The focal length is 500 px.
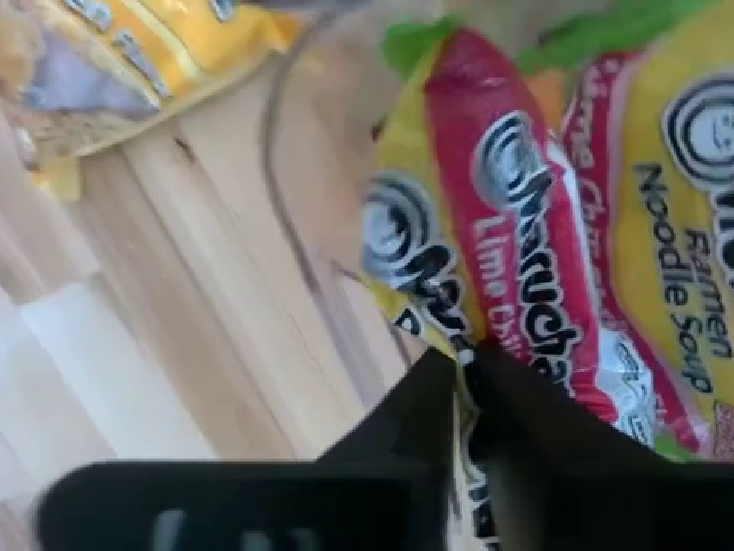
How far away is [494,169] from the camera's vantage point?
86 millimetres

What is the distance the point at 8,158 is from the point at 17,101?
53mm

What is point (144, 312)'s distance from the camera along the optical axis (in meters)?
0.227

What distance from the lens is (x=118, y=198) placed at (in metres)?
0.214

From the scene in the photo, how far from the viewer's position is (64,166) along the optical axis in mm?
196

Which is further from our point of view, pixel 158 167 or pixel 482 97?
pixel 158 167

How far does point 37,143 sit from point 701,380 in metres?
0.218

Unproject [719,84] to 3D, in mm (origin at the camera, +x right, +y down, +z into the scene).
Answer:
(66, -36, 85)

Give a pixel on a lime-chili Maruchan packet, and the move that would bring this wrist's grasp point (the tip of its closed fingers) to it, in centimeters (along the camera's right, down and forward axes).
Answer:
(535, 230), offset (1.0, -2.8, -1.7)

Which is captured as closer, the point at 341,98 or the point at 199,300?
the point at 341,98

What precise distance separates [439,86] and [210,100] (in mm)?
140

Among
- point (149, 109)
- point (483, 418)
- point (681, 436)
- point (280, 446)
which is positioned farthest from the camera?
point (280, 446)

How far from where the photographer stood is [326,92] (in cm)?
19.4

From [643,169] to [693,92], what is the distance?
0.061 feet

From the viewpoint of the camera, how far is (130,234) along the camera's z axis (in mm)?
218

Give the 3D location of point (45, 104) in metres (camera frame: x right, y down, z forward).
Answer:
(-0.104, -0.055, 0.171)

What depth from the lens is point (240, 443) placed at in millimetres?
240

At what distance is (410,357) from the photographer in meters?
0.221
